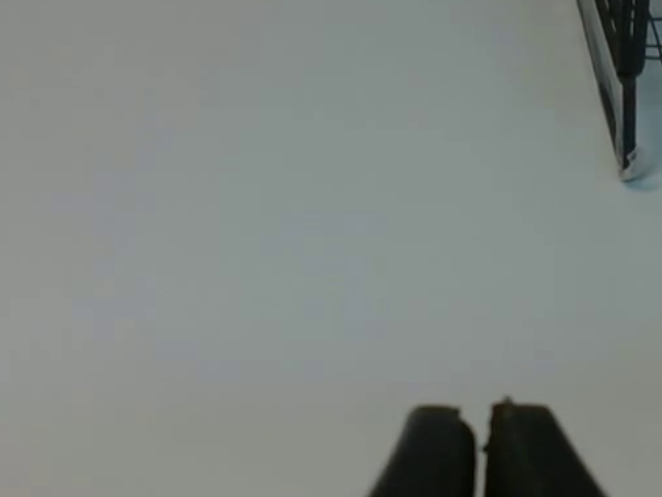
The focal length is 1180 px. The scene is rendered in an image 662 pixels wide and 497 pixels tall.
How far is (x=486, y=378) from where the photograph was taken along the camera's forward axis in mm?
301

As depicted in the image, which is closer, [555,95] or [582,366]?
[582,366]

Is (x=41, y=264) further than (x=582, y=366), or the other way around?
(x=41, y=264)

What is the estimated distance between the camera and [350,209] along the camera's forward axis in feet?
1.157

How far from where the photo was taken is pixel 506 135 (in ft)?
1.217

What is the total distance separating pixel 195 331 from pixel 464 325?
72 mm

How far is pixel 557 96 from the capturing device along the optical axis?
15.08 inches

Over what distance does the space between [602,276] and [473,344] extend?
0.043m

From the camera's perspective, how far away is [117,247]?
1.154ft

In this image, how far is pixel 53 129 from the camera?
396mm

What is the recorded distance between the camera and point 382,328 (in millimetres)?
318

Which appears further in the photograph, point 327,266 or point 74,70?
point 74,70

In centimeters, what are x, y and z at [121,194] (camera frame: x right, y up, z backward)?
(-6.3, 1.7, -36.8)

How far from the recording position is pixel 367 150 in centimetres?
37.2

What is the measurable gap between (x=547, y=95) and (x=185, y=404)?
16.1 centimetres

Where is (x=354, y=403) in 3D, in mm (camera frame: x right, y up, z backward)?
(6, -39, -300)

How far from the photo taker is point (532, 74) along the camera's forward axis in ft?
1.293

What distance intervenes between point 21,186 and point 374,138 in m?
0.109

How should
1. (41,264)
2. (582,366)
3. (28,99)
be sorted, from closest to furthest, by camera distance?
(582,366) → (41,264) → (28,99)

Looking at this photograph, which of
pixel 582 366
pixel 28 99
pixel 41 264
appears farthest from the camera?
pixel 28 99

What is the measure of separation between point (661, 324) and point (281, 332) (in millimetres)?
101

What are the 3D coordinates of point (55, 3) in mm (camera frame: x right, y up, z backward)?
(-102, 92, -454)

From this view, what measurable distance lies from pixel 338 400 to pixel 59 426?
6.9cm
